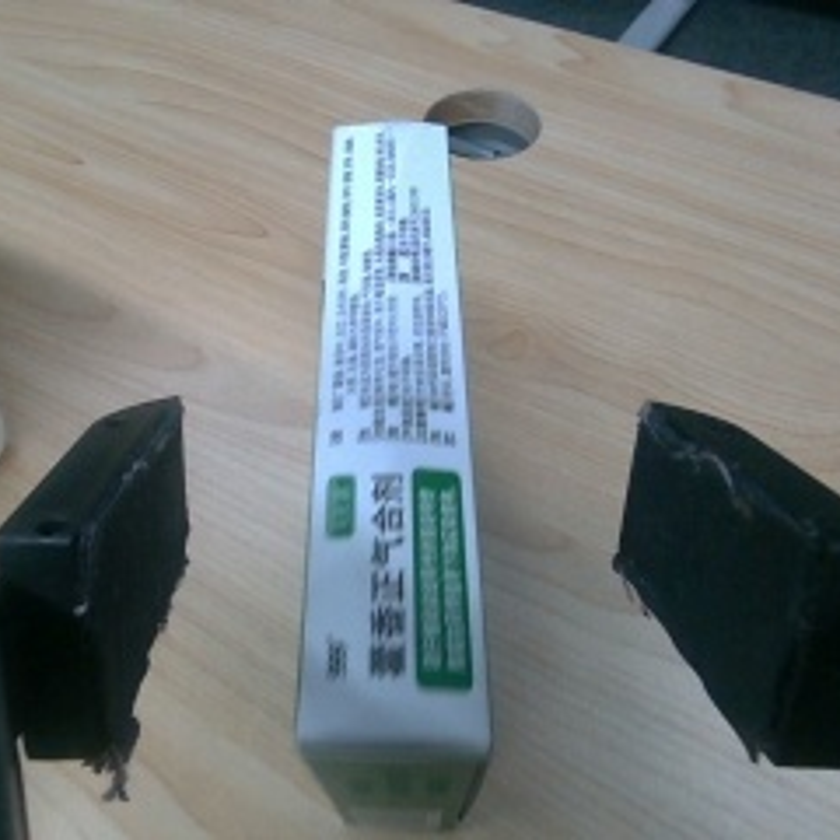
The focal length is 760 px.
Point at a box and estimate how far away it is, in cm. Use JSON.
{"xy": [390, 698], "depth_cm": 10.7}
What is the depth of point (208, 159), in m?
0.325
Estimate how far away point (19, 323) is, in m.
0.279
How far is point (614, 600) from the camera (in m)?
0.207
